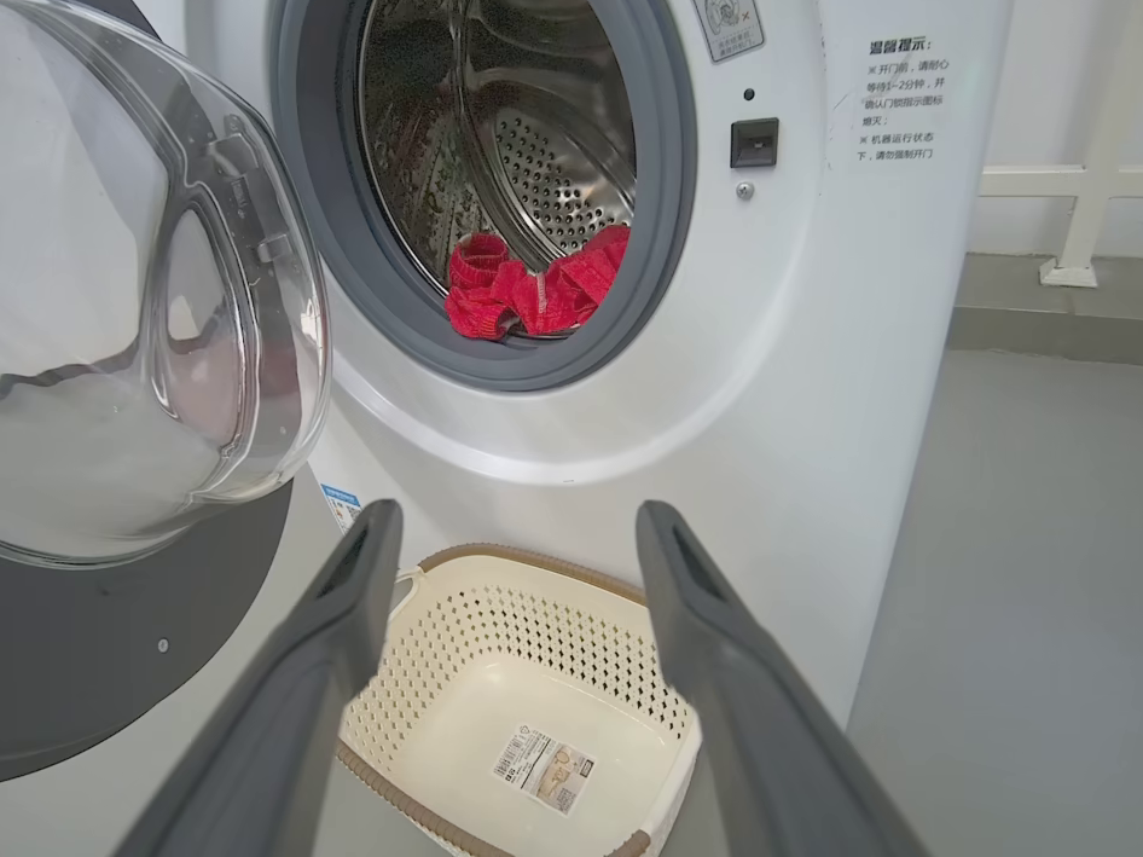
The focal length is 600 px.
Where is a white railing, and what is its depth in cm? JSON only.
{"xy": [1098, 181], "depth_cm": 81.5}
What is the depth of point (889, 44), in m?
0.231
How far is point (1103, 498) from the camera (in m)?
0.633
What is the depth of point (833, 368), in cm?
31.4
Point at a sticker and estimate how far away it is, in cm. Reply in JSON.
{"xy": [545, 768], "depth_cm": 51.4}
